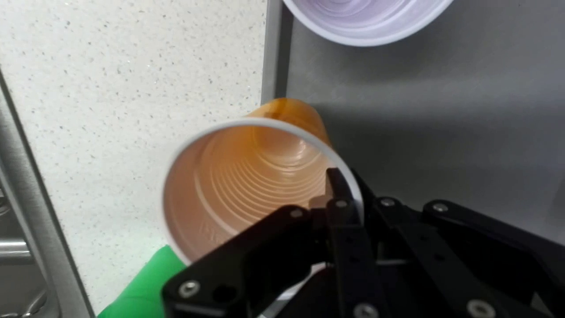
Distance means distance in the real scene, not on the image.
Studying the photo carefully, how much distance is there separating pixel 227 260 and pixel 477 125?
27.2 centimetres

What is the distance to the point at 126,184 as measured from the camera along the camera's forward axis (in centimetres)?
32.4

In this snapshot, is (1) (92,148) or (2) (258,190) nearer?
(2) (258,190)

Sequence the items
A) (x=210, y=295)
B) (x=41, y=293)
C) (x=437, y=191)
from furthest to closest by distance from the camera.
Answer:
(x=41, y=293) → (x=437, y=191) → (x=210, y=295)

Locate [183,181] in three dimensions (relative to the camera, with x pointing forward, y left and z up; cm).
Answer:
(17.0, 5.4, -1.4)

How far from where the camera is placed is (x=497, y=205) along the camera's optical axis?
313 mm

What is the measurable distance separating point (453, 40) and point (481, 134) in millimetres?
88

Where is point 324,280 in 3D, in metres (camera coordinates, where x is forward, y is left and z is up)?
(0.088, -0.011, -0.034)

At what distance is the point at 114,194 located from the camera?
329mm

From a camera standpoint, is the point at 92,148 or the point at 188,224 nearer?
the point at 188,224

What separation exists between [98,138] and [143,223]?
0.098 meters

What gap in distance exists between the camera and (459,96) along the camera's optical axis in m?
0.276

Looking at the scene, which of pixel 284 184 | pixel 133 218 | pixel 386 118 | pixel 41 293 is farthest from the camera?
pixel 41 293

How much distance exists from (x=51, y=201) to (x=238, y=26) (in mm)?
265

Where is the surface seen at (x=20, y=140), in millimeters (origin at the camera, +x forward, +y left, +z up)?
(310, 254, 14)

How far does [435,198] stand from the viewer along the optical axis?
313mm

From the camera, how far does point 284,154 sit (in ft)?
0.813

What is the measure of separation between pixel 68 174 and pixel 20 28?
0.136 metres

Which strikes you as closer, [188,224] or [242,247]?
[242,247]

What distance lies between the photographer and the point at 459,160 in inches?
11.71

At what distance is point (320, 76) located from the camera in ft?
0.900

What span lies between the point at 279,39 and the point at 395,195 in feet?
0.598

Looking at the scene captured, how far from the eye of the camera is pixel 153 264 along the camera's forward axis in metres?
0.318
